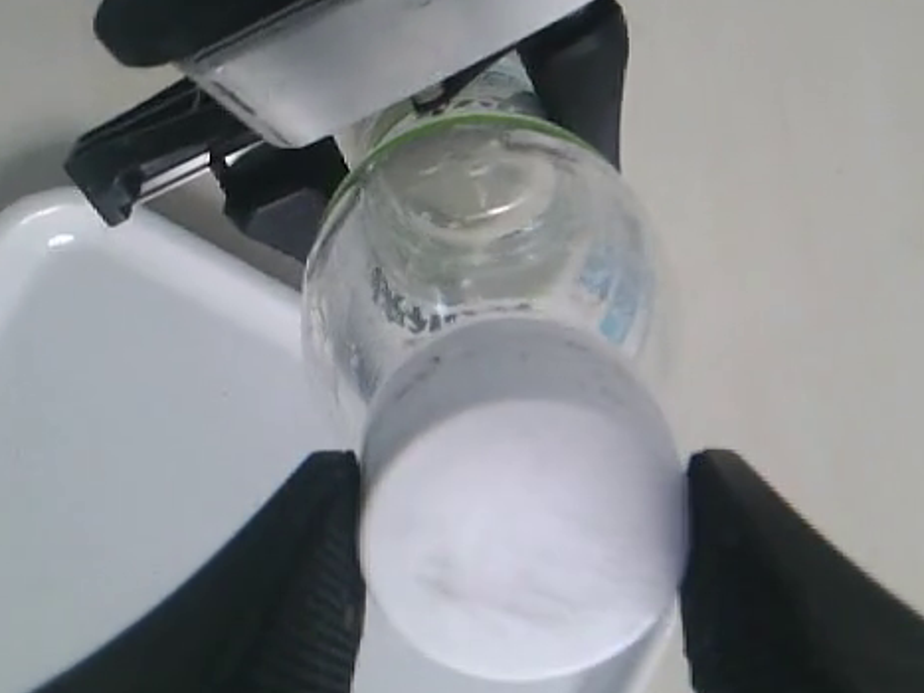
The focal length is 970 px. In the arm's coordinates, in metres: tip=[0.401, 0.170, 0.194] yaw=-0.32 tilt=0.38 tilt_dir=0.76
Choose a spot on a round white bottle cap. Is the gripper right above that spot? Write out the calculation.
Round white bottle cap: pixel (517, 531)
Spot straight below the gripper: (388, 336)
Gap right in the image ≈ -0.005 m, after correcting for the viewing angle (in raw pixels, the point is right of the landing spot)
Gap up in the image ≈ 0.007 m, after correcting for the viewing angle (in raw pixels, the point is below the landing spot)
Image right, in the arm's axes = (cos(yaw), sin(yaw)) = (cos(-0.32), sin(-0.32)) = (0.949, -0.315)
Image up, in the arm's axes = (-sin(yaw), cos(yaw)) = (0.315, 0.949)
Move = gap right × image right + gap up × image up = -0.005 × (0.949, -0.315) + 0.007 × (0.315, 0.949) = (-0.003, 0.008) m
Goal = tip + move = (0.401, 0.170) + (-0.003, 0.008) = (0.398, 0.178) m
Length of the move = √((-0.003)² + 0.008²) = 0.009 m
Lined up (within 0.02 m)? 0.009 < 0.02, so yes
